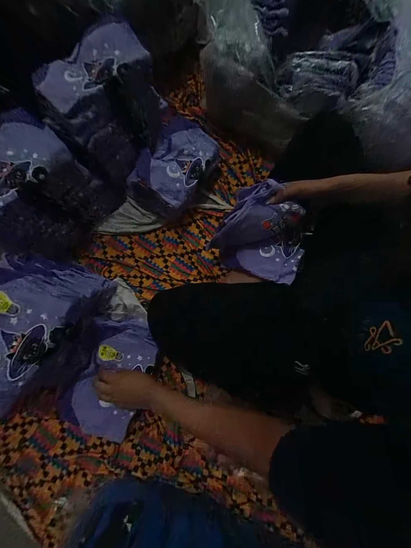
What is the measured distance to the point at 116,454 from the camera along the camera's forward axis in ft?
1.584

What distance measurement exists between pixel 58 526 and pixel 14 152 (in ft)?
2.621

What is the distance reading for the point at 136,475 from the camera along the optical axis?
467 millimetres

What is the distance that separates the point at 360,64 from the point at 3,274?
33.35 inches

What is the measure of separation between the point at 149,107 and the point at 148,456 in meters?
0.824

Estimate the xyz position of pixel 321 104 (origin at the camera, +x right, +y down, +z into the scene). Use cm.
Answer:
(27.6, -40.3, 48.6)

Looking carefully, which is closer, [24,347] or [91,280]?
[24,347]

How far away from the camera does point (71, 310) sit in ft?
1.237

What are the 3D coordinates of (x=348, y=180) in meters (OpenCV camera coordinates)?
(0.265, -0.174, 0.378)

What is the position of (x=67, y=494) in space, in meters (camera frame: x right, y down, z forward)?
(-0.315, 0.502, 0.465)

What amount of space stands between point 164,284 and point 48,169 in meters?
0.343

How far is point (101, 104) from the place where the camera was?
1.367ft

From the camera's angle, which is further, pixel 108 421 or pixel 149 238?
pixel 149 238

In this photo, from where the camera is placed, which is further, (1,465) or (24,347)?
(1,465)

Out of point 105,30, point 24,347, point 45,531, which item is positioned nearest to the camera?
point 24,347

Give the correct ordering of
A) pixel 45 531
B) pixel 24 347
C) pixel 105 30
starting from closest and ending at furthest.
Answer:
pixel 24 347
pixel 105 30
pixel 45 531

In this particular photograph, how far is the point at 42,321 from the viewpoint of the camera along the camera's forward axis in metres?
0.362

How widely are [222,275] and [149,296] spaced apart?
20.3cm

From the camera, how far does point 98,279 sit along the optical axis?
52.1 centimetres

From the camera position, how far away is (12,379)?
0.348 meters

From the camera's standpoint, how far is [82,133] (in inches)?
16.60

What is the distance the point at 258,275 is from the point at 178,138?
39.0 cm

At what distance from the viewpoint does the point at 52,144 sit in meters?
0.405
